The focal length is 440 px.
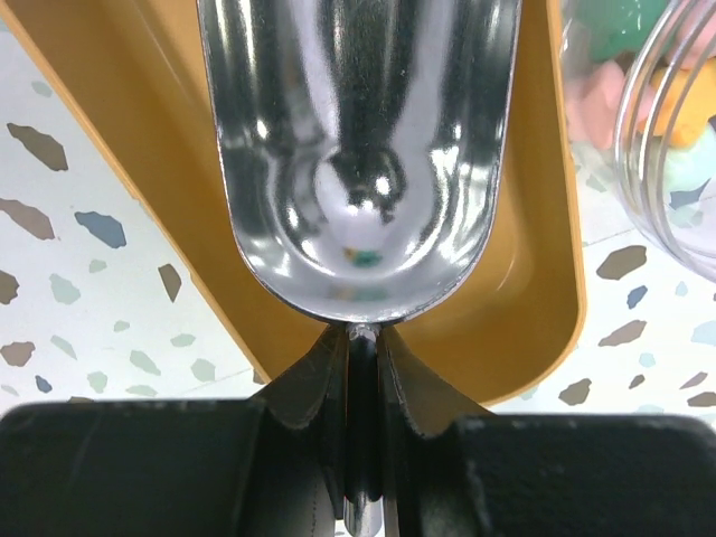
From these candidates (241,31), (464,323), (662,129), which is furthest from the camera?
(464,323)

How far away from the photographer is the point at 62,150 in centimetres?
14.3

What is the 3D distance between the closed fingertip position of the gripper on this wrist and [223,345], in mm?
78

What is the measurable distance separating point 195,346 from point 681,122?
0.192 metres

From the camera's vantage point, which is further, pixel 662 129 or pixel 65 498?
pixel 662 129

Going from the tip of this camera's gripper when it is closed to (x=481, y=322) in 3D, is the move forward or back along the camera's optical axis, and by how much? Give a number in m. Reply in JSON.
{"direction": "forward", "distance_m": 0.025}

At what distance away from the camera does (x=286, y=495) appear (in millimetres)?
49

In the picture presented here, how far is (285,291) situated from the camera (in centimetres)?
10.4

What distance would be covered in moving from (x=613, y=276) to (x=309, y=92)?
143 mm

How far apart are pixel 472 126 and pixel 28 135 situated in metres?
0.140

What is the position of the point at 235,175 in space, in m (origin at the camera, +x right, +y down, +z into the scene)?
(-0.029, -0.022, 0.096)

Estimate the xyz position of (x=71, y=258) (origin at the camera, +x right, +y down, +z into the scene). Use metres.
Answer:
(-0.114, -0.006, 0.168)

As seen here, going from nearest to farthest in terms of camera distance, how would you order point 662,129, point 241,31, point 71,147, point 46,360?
1. point 241,31
2. point 662,129
3. point 71,147
4. point 46,360

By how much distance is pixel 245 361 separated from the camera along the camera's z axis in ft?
0.661

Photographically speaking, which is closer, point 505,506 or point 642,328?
point 505,506

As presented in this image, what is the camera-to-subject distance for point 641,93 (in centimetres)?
10.8

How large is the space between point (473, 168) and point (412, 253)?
24 mm

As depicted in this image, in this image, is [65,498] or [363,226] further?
[363,226]

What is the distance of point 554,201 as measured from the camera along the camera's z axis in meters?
0.127

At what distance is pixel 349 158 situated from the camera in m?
0.099

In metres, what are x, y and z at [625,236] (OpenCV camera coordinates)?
(0.097, -0.015, 0.163)

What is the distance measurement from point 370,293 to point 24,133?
0.126 metres

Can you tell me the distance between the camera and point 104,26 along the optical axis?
11.2 cm

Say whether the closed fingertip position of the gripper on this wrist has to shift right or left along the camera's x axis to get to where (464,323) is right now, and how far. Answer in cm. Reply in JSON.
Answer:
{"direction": "right", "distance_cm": 4.1}

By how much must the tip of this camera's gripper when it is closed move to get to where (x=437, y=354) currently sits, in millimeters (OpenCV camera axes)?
(29, 13, 24)

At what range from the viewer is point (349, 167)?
0.100m

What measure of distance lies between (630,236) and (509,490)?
16.3 cm
